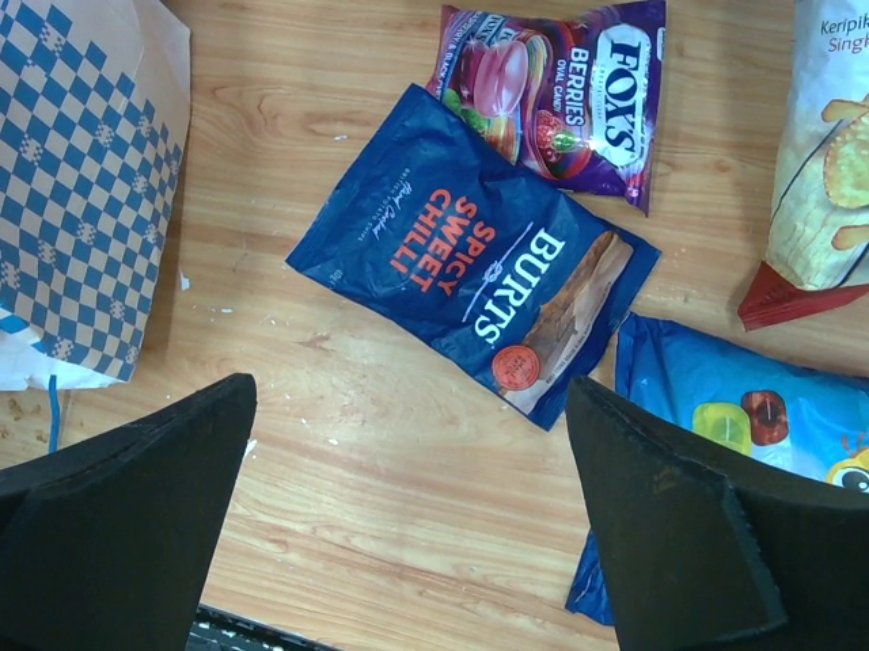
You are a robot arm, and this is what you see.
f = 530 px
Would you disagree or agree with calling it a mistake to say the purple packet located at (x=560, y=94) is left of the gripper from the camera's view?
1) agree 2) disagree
1
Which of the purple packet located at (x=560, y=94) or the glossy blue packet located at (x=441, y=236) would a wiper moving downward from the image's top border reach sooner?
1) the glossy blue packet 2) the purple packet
2
